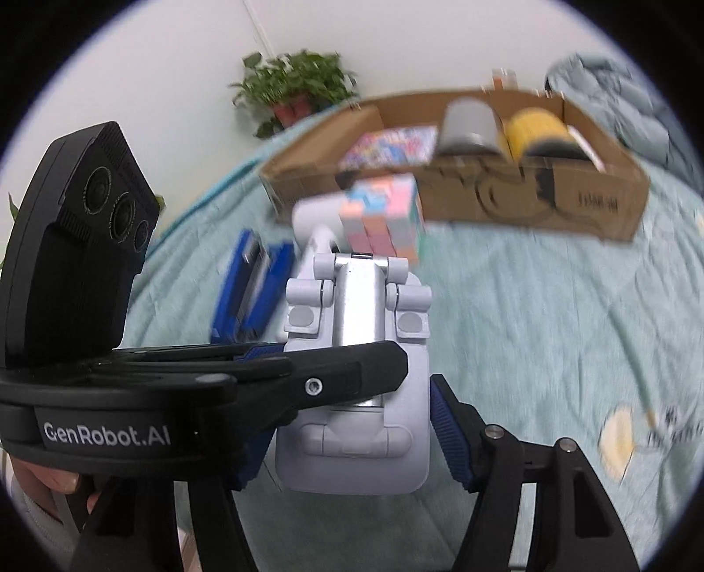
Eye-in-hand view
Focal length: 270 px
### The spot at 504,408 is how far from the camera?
roughly 13.1 cm

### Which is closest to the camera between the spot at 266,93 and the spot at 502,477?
the spot at 502,477

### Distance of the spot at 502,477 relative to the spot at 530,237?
roughly 22.3 cm

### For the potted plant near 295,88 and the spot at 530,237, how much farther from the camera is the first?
roughly 49.0 cm

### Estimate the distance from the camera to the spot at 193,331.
roughly 26.2 cm

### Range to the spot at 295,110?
roughly 82.7 cm

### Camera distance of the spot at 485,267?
roughly 20.2 cm

